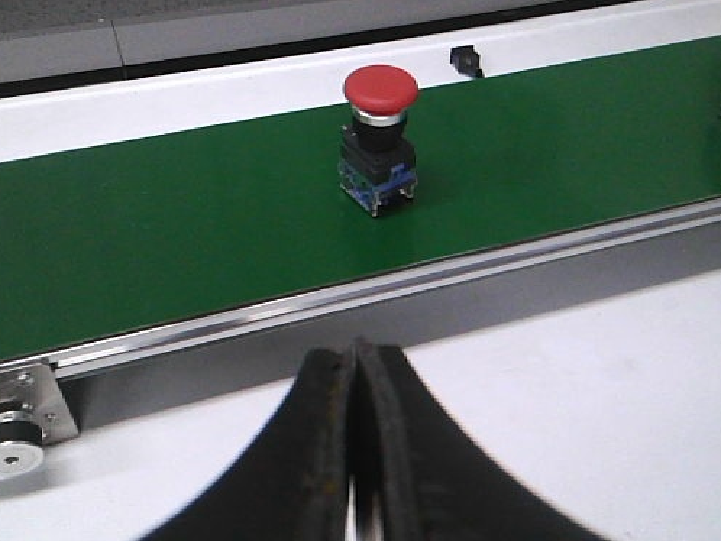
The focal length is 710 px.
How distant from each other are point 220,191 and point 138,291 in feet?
0.265

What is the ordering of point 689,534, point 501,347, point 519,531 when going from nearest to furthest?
1. point 519,531
2. point 689,534
3. point 501,347

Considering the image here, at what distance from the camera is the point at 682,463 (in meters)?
0.373

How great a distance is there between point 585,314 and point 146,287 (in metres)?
0.257

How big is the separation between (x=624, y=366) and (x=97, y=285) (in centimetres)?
29.1

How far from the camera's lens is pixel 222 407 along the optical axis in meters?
0.392

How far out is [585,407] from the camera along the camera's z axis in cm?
39.4

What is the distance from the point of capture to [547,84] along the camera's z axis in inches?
18.82

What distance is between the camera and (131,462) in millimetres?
370

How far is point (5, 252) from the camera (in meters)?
0.372

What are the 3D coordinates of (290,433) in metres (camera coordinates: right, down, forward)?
(-0.009, 0.020, 0.089)

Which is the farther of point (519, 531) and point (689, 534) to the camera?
point (689, 534)

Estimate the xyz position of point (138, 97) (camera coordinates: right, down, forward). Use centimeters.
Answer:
(-18.4, -14.3, 58.0)

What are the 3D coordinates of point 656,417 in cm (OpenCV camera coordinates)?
(15.9, 7.8, 39.1)

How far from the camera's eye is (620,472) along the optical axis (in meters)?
0.370

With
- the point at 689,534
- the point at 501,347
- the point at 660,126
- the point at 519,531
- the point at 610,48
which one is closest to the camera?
the point at 519,531

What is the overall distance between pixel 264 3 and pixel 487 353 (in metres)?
0.351

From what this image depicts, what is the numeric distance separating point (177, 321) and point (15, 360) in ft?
0.242

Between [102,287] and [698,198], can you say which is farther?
[698,198]

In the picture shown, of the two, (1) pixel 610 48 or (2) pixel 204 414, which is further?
(1) pixel 610 48

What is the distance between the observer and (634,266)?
46.3 cm

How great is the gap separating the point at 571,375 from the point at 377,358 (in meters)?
0.319

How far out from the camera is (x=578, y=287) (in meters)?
0.451
